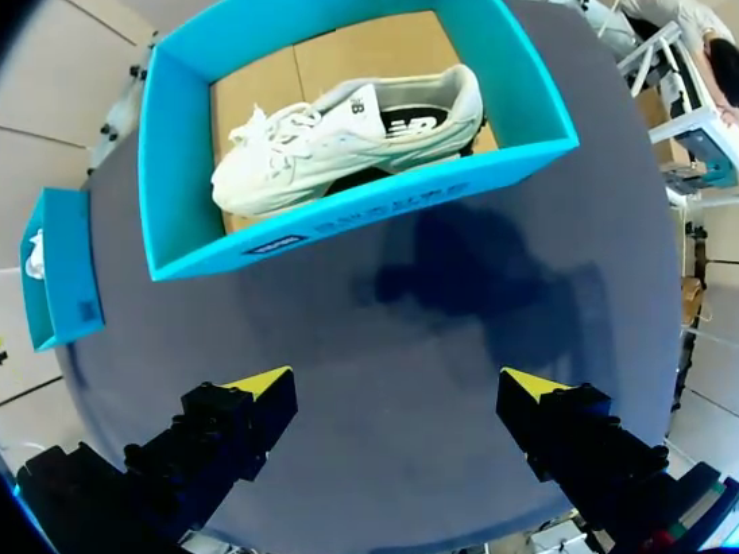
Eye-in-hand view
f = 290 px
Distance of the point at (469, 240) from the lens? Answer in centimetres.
30.3 centimetres

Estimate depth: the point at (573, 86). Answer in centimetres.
26.2 centimetres

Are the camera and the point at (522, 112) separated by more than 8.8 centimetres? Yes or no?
Yes

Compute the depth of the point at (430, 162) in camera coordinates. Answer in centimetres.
24.1 centimetres

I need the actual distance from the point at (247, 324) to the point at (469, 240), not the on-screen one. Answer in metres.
0.294 metres

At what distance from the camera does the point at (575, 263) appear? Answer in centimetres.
28.9 centimetres

